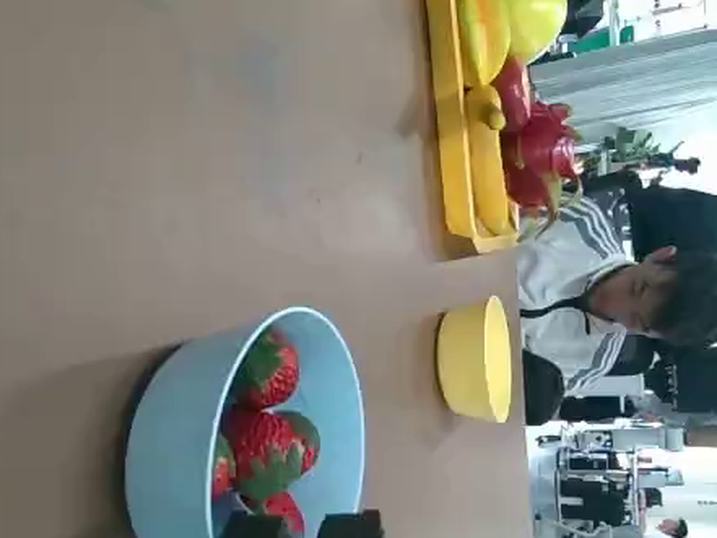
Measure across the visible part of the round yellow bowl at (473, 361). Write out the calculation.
Actual span ≈ 10.2 cm
Edges: (470, 304), (476, 417)
Span in the image = sqrt((476 - 470)^2 + (417 - 304)^2) = 113 px
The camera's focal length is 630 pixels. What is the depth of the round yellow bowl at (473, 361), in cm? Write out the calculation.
Distance from the camera = focal length * actual span / span in the image = 630 * 10.2 / 113 = 56.9 cm
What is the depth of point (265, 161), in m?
0.319
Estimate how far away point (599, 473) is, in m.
5.743
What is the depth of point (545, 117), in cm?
68.5
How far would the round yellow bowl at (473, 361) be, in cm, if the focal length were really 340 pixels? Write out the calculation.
Distance from the camera = focal length * actual span / span in the image = 340 * 10.2 / 113 = 30.7 cm
